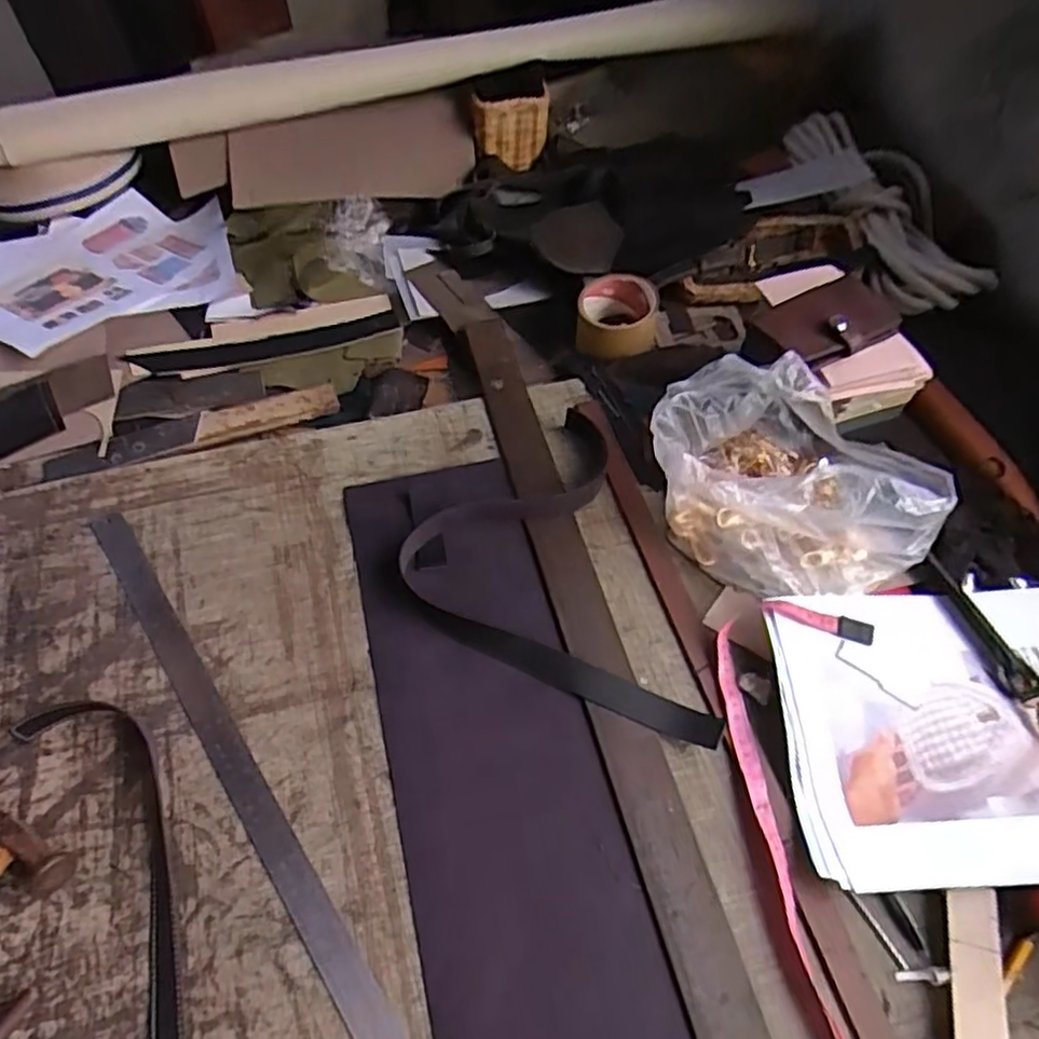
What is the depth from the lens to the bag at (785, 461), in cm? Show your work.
Opposite edges: (663, 474), (951, 476)
Actual span parallel to the image plane ≈ 24.0 cm
Span in the image = √((951 - 663)² + (476 - 474)²) = 288 px
Focal length ≈ 690 px
Distance = focal length · actual span / span in the image = 690 · 24.0 / 288 = 57.5 cm
